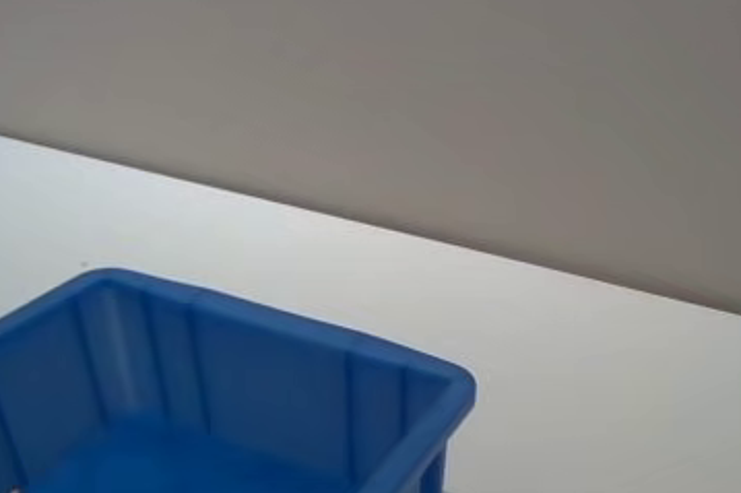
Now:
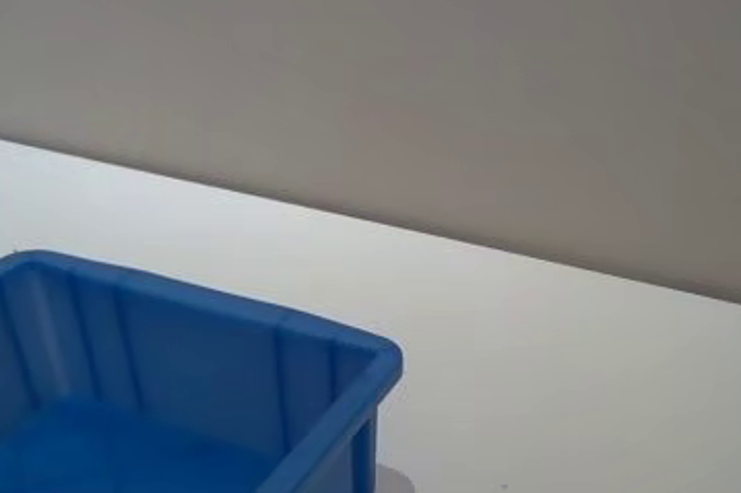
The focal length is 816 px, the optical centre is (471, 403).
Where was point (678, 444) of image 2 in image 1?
out of view
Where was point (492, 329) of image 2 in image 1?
[556, 353]
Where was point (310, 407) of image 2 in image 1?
[379, 432]
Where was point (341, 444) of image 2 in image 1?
[416, 474]
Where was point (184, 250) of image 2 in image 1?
[248, 268]
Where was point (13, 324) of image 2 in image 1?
[87, 342]
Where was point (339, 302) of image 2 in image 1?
[402, 323]
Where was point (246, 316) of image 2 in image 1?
[318, 340]
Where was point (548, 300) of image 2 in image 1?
[612, 325]
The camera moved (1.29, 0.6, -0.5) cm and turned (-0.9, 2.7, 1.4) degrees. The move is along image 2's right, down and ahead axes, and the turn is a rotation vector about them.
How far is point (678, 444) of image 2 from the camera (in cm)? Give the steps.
Same point in image 1: out of view, so can't triangulate
Depth ≈ 38.1 cm
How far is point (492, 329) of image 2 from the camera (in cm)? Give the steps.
Same point in image 1: (556, 353)
Lens distortion: small
With the camera's turn undone = (556, 353) rotated by (0.9, -2.7, -1.4) degrees = (516, 339)
Disparity in x = 516 - 492 = 24 px
Pixels from centre = 516 - 471 = 45 px
Depth = (focal length · move right - pixels from centre · move ahead) / disparity = (816 · 1.29 - 45 · (-0.5)) / 24 = (1052.64 - (-22.5)) / 24 = 1075.14 / 24 = 44.8 cm
